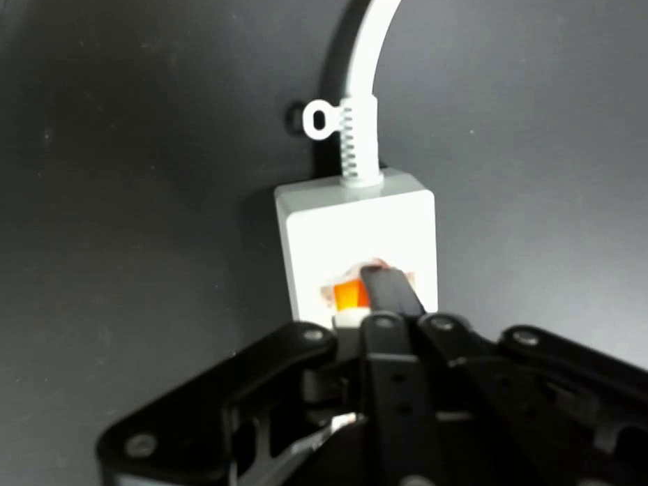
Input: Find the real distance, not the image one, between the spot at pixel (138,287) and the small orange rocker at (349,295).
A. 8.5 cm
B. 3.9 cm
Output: A
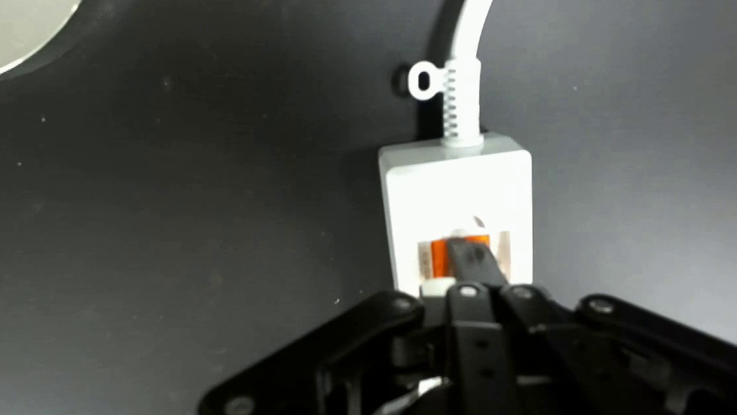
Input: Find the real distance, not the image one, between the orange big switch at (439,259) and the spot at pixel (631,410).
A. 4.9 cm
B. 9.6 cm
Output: B
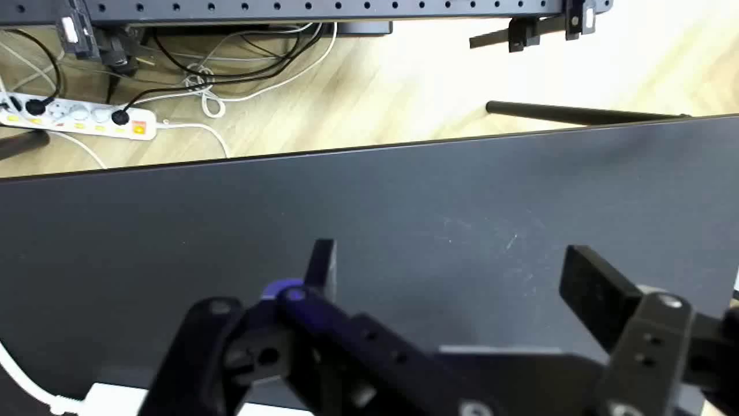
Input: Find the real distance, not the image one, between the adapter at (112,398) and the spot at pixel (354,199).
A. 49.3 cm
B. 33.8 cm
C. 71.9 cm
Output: B
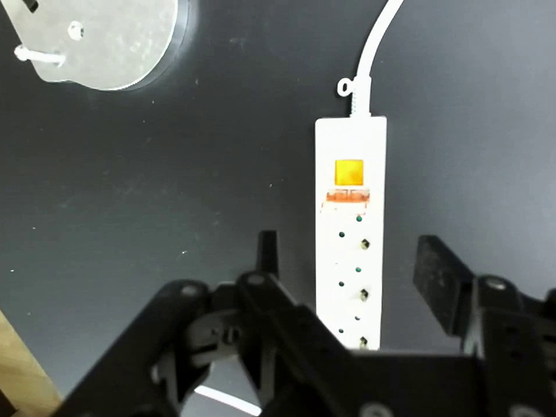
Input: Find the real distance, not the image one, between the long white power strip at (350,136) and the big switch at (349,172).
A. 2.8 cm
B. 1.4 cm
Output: A
